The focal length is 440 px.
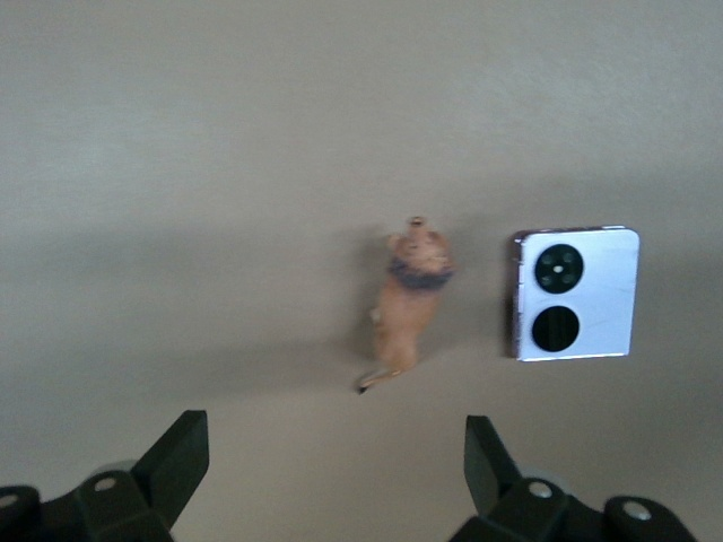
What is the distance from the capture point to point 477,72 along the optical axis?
0.852 feet

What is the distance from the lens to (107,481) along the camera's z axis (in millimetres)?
105

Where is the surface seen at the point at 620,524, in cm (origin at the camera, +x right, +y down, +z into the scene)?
(5.4, 5.3, 9.2)

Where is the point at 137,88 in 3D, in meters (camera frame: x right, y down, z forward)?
(-0.137, -0.112, 0.260)

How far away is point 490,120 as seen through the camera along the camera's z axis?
266 millimetres

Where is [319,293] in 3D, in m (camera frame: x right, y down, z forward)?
(-0.030, 0.011, 0.289)

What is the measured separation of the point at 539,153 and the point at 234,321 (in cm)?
22.4

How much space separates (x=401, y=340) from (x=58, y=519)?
0.170m

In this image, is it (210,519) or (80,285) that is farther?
(210,519)

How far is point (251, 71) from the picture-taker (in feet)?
0.848

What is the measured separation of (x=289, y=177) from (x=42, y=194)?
157 millimetres

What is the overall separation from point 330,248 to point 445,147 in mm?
96

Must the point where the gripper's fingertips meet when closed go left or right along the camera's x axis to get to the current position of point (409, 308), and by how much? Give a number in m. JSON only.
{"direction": "right", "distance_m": 0.034}

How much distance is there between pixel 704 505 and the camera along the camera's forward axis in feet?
1.075

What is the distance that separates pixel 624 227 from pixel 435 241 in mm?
145

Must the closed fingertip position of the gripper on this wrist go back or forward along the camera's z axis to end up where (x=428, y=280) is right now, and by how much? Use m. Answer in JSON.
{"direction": "forward", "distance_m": 0.052}

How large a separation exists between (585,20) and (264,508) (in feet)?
1.278

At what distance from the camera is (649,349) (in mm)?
300

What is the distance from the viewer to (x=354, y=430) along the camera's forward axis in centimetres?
31.2

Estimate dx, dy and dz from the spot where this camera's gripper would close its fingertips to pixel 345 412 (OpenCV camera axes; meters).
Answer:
(-0.004, 0.034, 0.144)

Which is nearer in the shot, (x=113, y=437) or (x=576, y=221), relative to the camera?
(x=576, y=221)

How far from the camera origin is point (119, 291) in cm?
28.8

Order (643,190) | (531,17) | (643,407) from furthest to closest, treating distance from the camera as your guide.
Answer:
(643,407) → (643,190) → (531,17)

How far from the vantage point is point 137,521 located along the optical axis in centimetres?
8.6

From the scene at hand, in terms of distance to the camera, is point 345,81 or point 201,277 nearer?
point 345,81

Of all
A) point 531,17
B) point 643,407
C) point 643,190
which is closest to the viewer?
point 531,17

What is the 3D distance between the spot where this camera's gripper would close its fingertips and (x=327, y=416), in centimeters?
15.0
